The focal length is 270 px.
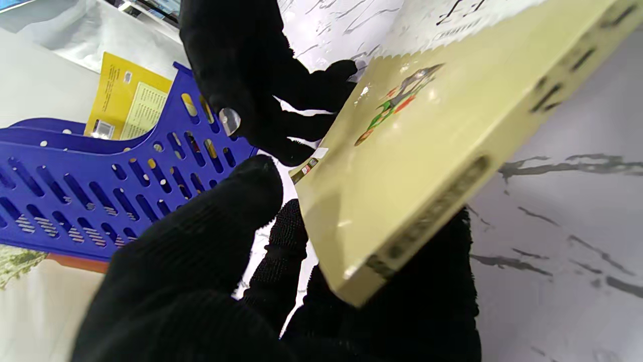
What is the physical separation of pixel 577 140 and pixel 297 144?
0.564 ft

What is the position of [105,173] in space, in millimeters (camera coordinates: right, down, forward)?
(-233, -19, 309)

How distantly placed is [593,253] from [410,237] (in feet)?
0.20

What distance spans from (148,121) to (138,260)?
16.95 inches

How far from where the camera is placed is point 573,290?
8.2 centimetres

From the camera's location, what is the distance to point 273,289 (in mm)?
114

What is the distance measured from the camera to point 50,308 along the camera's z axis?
1.475 ft

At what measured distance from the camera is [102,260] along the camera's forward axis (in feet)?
1.13

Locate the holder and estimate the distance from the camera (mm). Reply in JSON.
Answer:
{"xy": [100, 191], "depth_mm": 316}

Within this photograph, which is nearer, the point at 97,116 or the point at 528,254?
the point at 528,254

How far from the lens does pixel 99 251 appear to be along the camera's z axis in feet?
1.11

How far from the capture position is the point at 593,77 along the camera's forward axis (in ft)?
0.31

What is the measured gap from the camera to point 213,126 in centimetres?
34.0

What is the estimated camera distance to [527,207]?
99 millimetres

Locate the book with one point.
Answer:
(441, 126)

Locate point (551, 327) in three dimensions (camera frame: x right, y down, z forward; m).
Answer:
(0.075, 0.042, 0.083)

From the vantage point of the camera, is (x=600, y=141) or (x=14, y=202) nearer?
(x=600, y=141)

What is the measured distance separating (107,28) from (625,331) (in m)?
3.04

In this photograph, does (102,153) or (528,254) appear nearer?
(528,254)
